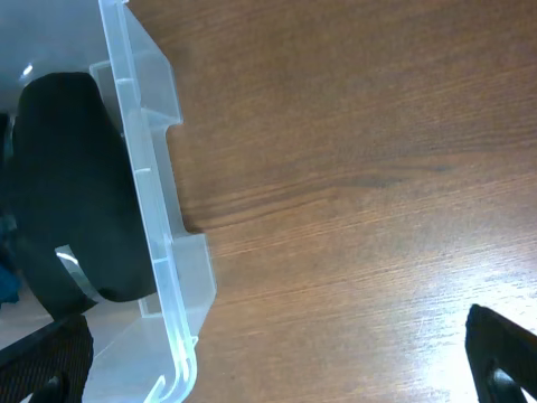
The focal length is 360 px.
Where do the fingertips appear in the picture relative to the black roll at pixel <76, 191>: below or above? Below.
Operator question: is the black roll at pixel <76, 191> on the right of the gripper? No.
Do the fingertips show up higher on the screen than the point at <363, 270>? No.
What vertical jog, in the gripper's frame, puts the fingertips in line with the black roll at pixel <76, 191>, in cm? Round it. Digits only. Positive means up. -3
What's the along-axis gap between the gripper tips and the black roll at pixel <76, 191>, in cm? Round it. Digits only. 17
